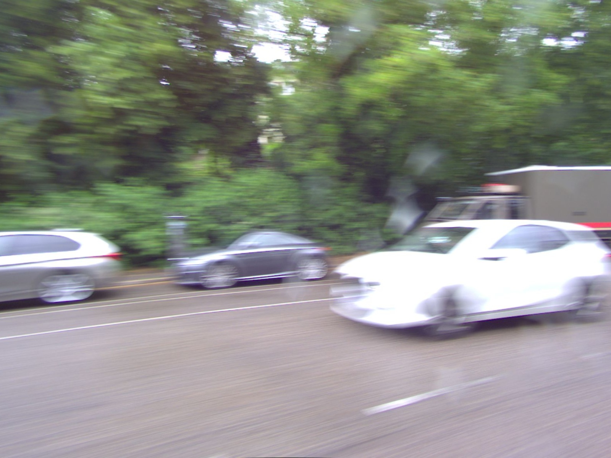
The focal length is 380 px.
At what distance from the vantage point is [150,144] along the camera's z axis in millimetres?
13628

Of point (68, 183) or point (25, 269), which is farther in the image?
point (68, 183)

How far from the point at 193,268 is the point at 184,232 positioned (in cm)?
452

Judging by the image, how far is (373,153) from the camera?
60.4ft

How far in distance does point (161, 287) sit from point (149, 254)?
4.36 metres

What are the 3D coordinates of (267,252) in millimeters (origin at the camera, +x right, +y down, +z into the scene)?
(-967, 578, 9388)

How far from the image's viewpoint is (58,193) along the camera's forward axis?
11.3 meters

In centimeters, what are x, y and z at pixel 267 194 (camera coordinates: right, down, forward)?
(-141, -123, 1372)

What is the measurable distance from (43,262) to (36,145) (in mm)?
8224

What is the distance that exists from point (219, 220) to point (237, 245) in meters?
4.02

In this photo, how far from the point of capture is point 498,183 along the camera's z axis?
1200cm

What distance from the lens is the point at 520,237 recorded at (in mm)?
6095

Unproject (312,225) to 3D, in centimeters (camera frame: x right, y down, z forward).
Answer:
(26, -14, 1486)

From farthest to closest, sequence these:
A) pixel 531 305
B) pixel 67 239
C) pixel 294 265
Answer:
pixel 294 265, pixel 67 239, pixel 531 305

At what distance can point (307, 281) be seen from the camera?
926cm

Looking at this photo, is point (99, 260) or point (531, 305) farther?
point (99, 260)

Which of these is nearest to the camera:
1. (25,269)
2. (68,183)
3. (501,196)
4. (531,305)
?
(531,305)

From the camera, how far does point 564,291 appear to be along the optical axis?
5.94 metres

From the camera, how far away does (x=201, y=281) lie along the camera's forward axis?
9.05 meters

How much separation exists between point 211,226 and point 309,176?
185 inches

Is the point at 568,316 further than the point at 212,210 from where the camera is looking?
No

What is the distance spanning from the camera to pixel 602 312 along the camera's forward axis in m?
6.23

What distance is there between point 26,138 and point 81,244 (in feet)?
27.2
